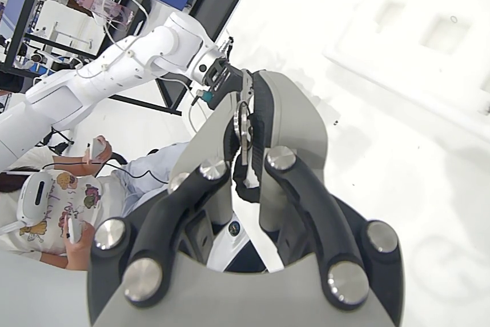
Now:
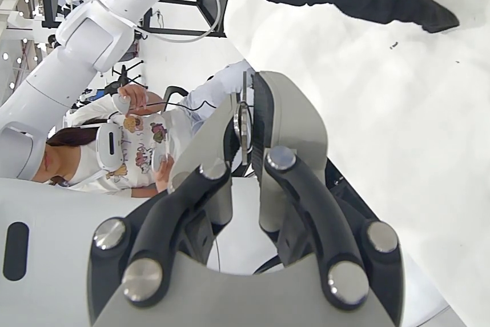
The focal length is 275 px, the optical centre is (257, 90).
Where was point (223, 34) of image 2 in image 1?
[175, 111]
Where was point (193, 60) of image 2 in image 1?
[135, 127]
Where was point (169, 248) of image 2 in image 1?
on the gripper
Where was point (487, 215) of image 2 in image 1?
hidden
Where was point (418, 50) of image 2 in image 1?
[331, 170]
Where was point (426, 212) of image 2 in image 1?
hidden
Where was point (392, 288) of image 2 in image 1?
on the gripper
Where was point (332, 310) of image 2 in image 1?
on the gripper
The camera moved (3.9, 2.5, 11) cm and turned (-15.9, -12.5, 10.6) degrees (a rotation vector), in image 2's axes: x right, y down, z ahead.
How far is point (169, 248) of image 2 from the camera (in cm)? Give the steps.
In image 1: it moves with the camera, so can't triangulate
Depth by eye ≈ 6.3 cm
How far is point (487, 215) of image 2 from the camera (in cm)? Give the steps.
In image 1: hidden, so can't triangulate
Depth by eye ≈ 27.0 cm
